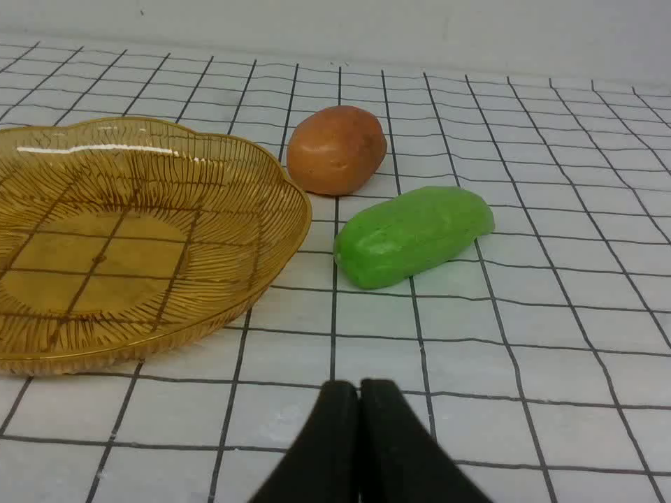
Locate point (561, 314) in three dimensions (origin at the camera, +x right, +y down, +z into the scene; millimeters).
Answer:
(136, 38, 381)

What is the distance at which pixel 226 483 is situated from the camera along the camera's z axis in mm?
266

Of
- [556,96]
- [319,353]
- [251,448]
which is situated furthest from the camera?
[556,96]

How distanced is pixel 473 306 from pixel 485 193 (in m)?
0.149

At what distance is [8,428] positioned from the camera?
281 millimetres

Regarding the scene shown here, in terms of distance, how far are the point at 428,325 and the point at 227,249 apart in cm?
13.8

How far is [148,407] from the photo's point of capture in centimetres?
29.7

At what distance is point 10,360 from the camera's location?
27.4cm

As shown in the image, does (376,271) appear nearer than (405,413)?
No

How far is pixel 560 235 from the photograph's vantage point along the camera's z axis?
458 mm

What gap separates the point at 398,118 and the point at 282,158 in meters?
0.149

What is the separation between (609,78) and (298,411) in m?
0.620

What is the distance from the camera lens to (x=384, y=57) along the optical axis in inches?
29.11

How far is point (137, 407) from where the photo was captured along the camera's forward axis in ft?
0.972

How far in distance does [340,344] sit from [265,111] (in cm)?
32.5

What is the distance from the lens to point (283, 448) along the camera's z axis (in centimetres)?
28.3

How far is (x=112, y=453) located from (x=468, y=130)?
0.445 meters

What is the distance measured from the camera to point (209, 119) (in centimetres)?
57.9

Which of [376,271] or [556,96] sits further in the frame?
[556,96]

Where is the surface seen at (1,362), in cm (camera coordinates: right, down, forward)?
(-14.4, 4.8, 27.5)

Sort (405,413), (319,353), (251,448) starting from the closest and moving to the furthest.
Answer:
(405,413) → (251,448) → (319,353)

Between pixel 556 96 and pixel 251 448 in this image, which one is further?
pixel 556 96

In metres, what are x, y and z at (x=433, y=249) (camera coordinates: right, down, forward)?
(0.060, -0.001, 0.392)
